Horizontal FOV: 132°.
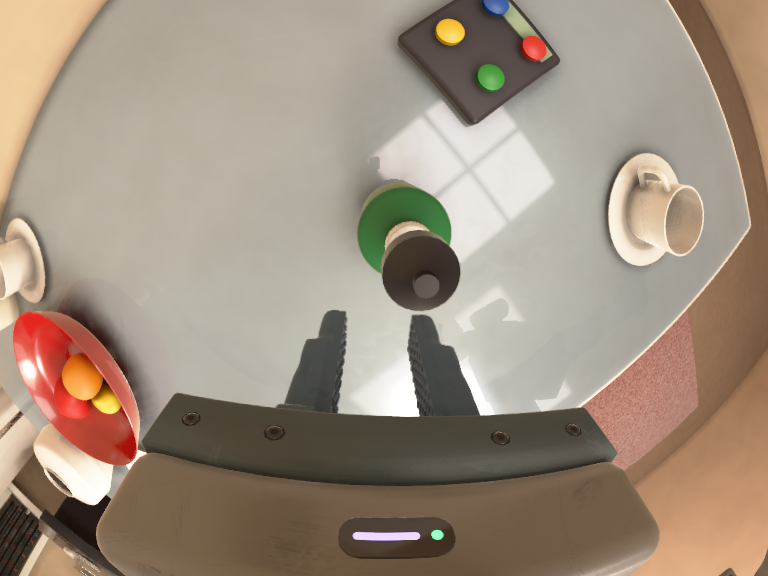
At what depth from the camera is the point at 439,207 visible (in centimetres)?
29.3

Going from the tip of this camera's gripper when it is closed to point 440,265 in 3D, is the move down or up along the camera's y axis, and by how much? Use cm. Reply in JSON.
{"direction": "up", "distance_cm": 3.4}

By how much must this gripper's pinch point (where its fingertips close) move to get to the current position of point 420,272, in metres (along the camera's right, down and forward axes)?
(0.023, -0.029, 0.021)

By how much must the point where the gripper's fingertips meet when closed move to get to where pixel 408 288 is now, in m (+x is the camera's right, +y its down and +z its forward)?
(0.017, -0.021, 0.030)

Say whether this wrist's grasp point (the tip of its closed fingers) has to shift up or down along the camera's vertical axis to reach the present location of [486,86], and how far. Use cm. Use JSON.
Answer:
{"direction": "up", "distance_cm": 24.3}

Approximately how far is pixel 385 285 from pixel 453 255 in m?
0.045

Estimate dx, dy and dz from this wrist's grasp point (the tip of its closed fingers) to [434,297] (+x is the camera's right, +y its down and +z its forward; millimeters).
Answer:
(34, -15, 37)

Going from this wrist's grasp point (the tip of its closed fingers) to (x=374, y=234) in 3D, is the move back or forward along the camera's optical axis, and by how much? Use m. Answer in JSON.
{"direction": "forward", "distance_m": 0.130}

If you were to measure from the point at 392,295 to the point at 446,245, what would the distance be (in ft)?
0.146

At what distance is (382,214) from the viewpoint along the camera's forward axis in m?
0.287

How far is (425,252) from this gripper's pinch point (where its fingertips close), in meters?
0.056

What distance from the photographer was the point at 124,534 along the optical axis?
32 mm

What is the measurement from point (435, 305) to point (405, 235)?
0.047 meters

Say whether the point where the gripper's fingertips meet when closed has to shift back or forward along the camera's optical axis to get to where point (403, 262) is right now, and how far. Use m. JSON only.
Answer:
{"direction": "forward", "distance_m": 0.028}

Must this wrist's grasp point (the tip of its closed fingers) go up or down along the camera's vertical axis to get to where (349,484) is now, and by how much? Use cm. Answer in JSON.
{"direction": "down", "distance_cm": 1.7}

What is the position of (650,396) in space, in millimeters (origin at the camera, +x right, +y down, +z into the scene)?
(1755, 714, 1614)

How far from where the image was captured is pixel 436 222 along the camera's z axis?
0.291 metres

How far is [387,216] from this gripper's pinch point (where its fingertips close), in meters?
0.149

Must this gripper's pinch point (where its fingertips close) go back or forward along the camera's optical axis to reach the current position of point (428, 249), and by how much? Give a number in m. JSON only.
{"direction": "forward", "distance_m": 0.027}

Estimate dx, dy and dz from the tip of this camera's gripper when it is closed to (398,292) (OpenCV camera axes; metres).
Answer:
(0.012, -0.018, 0.037)
